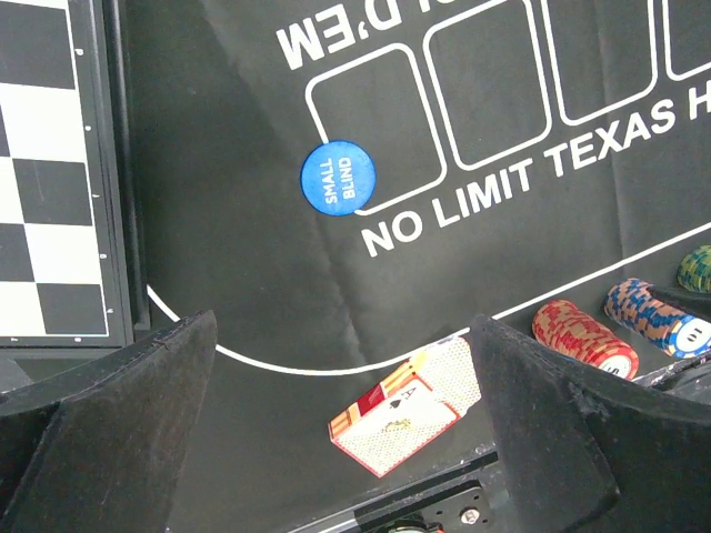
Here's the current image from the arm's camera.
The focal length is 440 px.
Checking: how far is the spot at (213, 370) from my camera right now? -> 33 centimeters
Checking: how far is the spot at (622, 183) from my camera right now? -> 32 centimeters
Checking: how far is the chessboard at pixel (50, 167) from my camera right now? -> 23 centimeters
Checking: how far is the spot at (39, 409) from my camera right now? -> 7 centimeters
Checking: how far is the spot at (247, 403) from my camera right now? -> 35 centimeters
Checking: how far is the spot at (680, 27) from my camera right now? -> 29 centimeters
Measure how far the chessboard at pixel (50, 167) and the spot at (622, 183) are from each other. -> 38 centimeters
